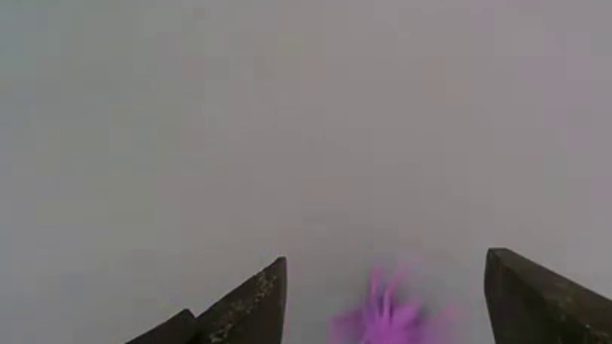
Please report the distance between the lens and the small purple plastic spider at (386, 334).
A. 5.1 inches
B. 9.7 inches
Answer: A.
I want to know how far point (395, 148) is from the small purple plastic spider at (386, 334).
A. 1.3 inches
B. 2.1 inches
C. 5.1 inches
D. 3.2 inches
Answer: B.
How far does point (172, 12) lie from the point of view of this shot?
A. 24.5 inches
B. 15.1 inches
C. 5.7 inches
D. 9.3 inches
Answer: C.
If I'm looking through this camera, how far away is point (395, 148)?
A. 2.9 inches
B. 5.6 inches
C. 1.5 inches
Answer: B.
